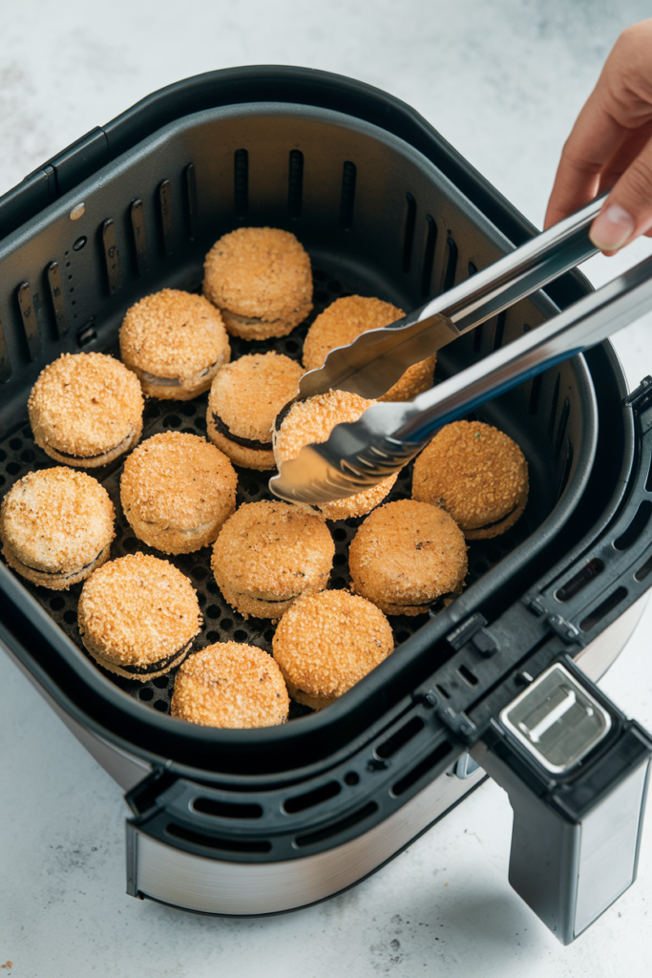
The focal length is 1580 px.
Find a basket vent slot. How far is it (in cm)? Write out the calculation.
Location: (217, 841)
Endpoints: (166, 831), (271, 850)
Span in the image = √((271 - 166)² + (850 - 831)²) = 107 px
Real span ≈ 3.7 cm
Depth = focal length · real span / span in the image = 1580 · 3.7 / 107 = 54.6 cm
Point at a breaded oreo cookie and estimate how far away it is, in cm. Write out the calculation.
Location: (351, 328)
Endpoints: (320, 314), (431, 380)
Span in the image = √((431 - 320)² + (380 - 314)²) = 129 px
Real span ≈ 5.7 cm
Depth = focal length · real span / span in the image = 1580 · 5.7 / 129 = 69.8 cm
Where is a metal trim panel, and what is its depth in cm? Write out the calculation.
Location: (292, 873)
Endpoints: (136, 894), (483, 776)
Span in the image = √((483 - 136)² + (894 - 776)²) = 367 px
Real span ≈ 13.4 cm
Depth = focal length · real span / span in the image = 1580 · 13.4 / 367 = 57.7 cm
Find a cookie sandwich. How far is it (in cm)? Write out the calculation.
Location: (319, 431)
Endpoints: (304, 401), (365, 515)
Span in the image = √((365 - 304)² + (515 - 401)²) = 129 px
Real span ≈ 5.3 cm
Depth = focal length · real span / span in the image = 1580 · 5.3 / 129 = 64.9 cm
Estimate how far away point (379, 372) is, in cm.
63.6
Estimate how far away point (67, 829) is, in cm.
65.9
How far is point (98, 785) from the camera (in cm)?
66.7
